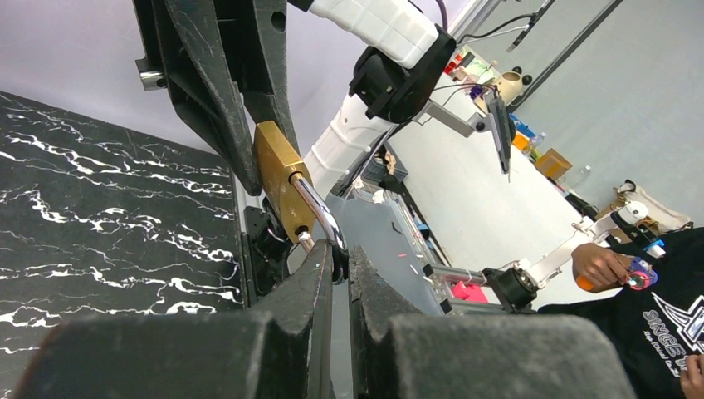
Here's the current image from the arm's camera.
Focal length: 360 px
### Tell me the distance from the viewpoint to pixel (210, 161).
roughly 753 millimetres

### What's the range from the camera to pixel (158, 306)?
roughly 482 millimetres

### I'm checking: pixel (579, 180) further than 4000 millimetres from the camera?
no

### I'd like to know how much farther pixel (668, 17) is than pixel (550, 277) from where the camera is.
roughly 1133 millimetres

